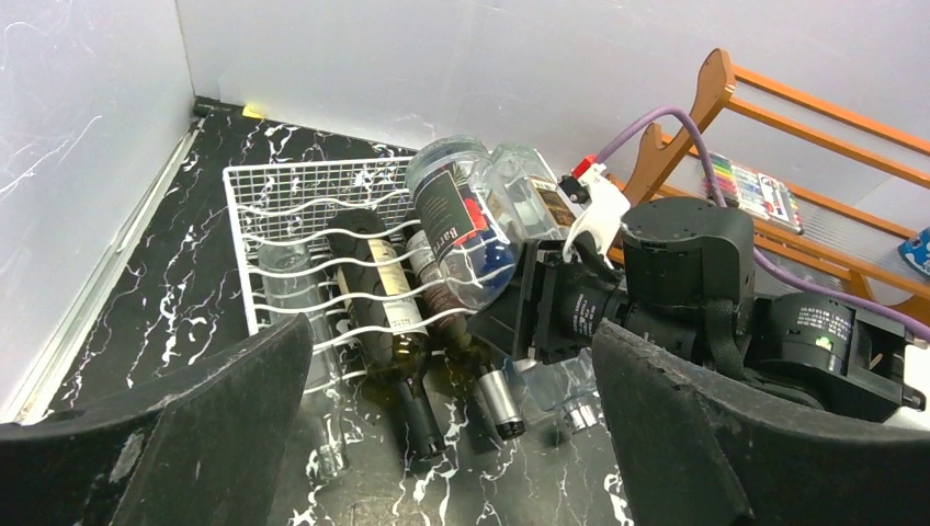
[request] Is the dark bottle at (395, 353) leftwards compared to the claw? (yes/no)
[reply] Yes
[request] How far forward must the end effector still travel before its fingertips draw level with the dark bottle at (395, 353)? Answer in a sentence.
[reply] Along where the gripper points, the separation between its tips and the dark bottle at (395, 353) is 15.9 centimeters.
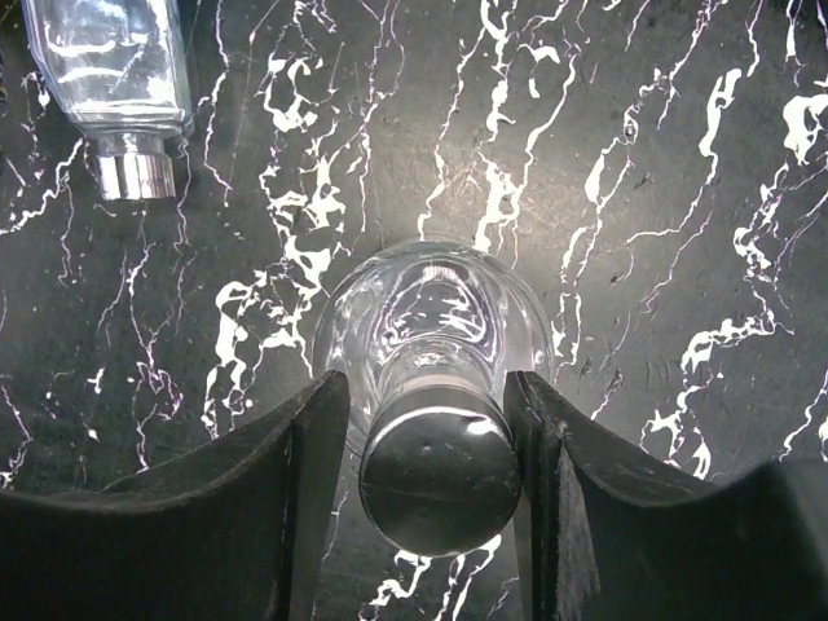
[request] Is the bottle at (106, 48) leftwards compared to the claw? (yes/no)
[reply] Yes
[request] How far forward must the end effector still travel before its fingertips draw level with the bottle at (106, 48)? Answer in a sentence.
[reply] Along where the gripper points, the separation between its tips and the bottle at (106, 48) is 16.8 centimeters.
